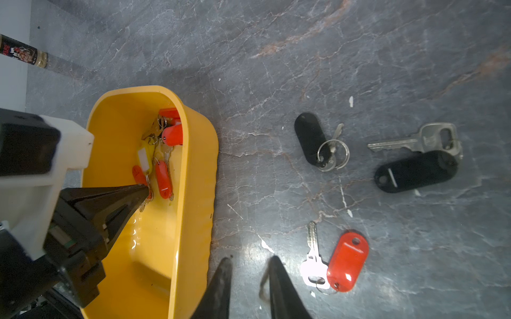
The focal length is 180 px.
the depth move for the shallow mustard-yellow plastic storage box at (155,264) to reach the red-tagged key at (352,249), relative to the camera, is closer
If the robot picked up the red-tagged key, it would carry it to the shallow mustard-yellow plastic storage box at (155,264) by moving it to the left in the frame.
